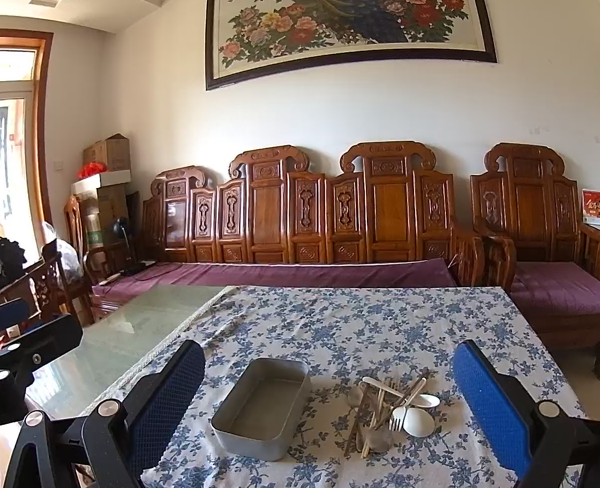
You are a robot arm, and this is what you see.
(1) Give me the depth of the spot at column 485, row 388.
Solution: The spot at column 485, row 388 lies at roughly 7.9 centimetres from the camera.
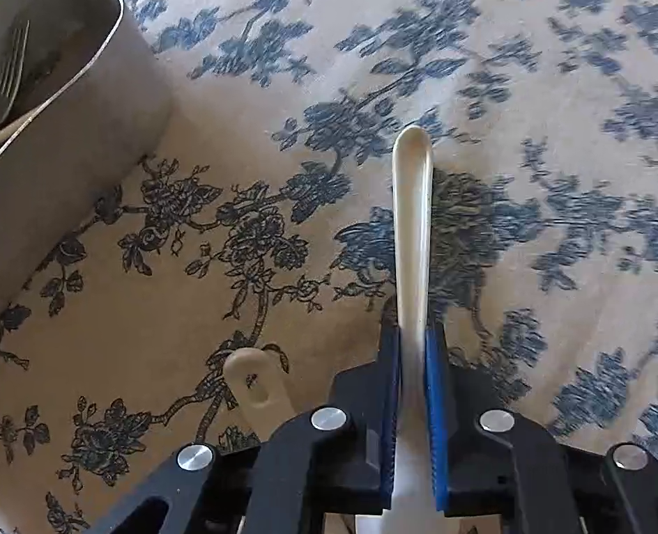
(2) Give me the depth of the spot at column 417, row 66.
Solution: The spot at column 417, row 66 lies at roughly 16.1 centimetres from the camera.
